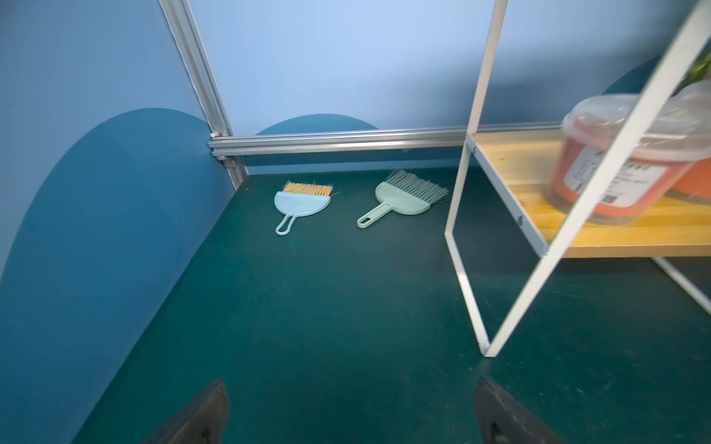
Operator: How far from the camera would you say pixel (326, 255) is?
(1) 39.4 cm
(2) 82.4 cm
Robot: 1
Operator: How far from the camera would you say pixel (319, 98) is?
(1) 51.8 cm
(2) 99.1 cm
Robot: 1
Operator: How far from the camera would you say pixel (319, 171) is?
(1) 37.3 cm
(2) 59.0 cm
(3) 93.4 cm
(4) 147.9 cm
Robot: 2
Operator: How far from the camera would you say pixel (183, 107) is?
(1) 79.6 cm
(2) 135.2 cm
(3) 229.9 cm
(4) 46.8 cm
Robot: 4
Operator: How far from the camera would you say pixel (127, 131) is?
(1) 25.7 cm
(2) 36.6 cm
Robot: 2
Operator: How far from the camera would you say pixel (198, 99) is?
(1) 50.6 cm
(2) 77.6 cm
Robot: 1
